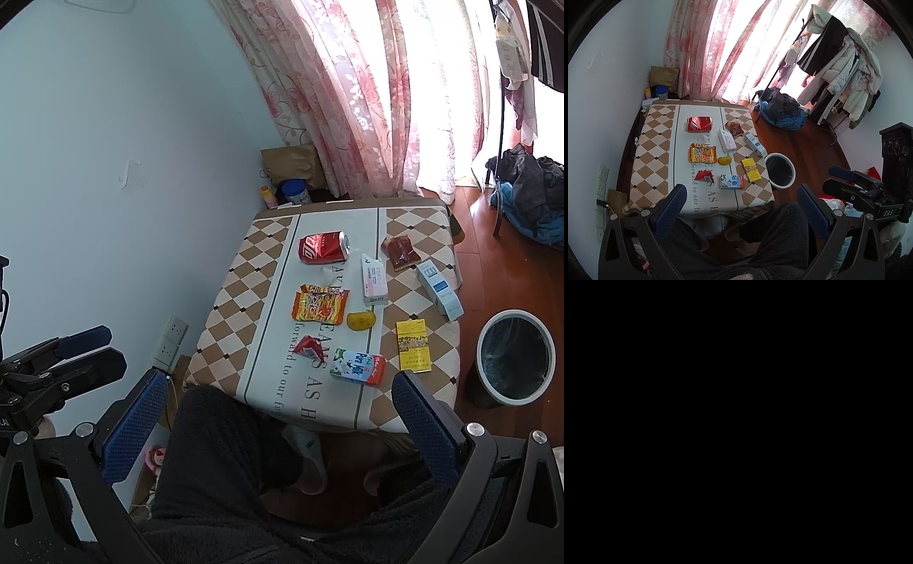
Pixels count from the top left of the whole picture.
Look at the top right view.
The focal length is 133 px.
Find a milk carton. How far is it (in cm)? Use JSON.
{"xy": [731, 182], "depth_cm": 44.8}
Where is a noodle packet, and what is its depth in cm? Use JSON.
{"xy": [703, 155], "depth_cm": 49.4}
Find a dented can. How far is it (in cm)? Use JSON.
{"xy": [699, 124], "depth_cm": 52.5}
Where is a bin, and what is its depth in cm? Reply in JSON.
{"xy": [780, 169], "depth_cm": 93.4}
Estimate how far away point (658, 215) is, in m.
0.064
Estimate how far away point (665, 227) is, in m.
0.067
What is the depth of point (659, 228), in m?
0.061
